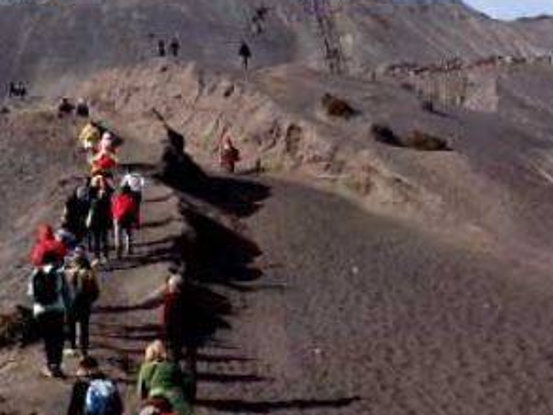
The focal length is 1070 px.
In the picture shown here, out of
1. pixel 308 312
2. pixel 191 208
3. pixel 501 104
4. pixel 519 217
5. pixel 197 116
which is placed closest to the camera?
pixel 308 312

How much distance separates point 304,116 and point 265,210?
877cm

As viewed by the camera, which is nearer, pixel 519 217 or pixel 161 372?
pixel 161 372

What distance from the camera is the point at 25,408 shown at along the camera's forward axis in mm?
11930

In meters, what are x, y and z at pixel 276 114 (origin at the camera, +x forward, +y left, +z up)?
(34.03, 0.01, 2.97)

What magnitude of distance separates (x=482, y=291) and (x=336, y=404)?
7.48 metres

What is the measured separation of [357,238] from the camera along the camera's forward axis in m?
24.5

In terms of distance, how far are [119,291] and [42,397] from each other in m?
5.17

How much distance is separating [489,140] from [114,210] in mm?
27363

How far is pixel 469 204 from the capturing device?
27973 millimetres

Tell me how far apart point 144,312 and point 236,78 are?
2240 centimetres

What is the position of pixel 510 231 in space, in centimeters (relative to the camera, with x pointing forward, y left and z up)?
(2671, -574, -58)

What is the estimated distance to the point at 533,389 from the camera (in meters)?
14.9

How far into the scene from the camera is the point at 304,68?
142ft

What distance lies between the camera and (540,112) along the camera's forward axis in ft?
265

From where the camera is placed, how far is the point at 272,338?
1659cm

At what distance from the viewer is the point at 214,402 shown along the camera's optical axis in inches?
526

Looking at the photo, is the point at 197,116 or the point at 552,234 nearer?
the point at 552,234

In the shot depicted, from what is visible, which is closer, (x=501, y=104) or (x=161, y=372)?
(x=161, y=372)

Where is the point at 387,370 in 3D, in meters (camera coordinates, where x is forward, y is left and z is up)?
(15.40, -1.58, -2.33)

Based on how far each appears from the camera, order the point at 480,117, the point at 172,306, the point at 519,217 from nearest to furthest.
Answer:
the point at 172,306 → the point at 519,217 → the point at 480,117

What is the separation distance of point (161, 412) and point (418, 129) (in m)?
31.5

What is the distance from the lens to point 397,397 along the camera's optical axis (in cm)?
1425
